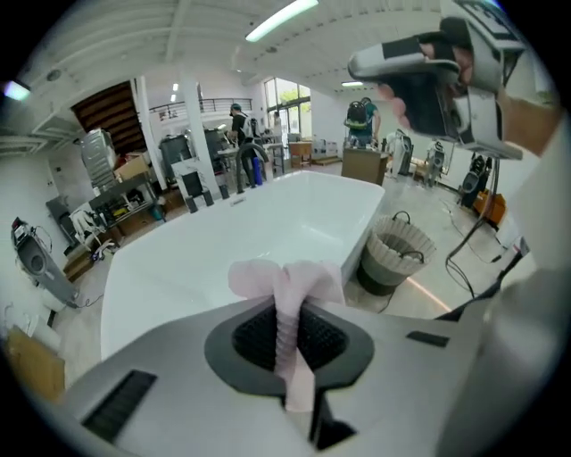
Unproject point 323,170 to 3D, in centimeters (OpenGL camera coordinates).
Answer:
(115.4, 169.0, -370.0)

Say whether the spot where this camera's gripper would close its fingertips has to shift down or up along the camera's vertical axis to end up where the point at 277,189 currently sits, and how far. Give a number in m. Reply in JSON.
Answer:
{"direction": "up", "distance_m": 0.344}

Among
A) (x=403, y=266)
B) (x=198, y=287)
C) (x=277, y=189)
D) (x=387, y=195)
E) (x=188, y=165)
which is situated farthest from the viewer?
(x=387, y=195)

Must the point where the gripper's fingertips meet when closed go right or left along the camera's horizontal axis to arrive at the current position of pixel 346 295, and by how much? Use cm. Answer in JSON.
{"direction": "right", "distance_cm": 42.3}

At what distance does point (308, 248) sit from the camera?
1.06 meters

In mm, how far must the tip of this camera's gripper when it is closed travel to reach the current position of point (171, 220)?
780

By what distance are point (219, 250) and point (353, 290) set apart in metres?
0.95

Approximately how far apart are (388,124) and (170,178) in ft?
22.56

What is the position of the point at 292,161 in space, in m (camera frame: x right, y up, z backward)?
(0.264, 2.183, -4.098)

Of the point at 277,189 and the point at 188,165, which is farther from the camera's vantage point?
the point at 188,165

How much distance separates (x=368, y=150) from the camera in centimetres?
130.9

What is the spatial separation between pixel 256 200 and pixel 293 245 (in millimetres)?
471

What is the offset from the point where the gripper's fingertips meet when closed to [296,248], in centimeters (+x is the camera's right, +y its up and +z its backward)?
(9.2, -10.7, -95.2)

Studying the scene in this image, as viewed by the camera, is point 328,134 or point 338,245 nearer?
point 338,245

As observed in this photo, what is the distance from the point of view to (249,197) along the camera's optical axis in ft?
2.73

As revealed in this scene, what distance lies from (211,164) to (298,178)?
7.392ft

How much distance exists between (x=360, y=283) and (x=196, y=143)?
321.7cm

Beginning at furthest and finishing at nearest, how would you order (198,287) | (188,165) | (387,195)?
1. (387,195)
2. (188,165)
3. (198,287)

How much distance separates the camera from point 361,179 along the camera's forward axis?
1534 millimetres

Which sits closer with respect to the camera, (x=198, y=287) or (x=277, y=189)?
(x=198, y=287)

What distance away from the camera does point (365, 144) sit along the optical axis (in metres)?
1.77

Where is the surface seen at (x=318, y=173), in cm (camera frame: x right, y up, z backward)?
(30.0, 48.4, -112.2)

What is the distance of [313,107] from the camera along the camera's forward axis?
4692 mm

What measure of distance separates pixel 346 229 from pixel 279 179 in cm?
66.9

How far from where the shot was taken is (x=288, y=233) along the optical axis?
1.18m

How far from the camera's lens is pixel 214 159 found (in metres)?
2.62

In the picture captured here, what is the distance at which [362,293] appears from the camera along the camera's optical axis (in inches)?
32.37
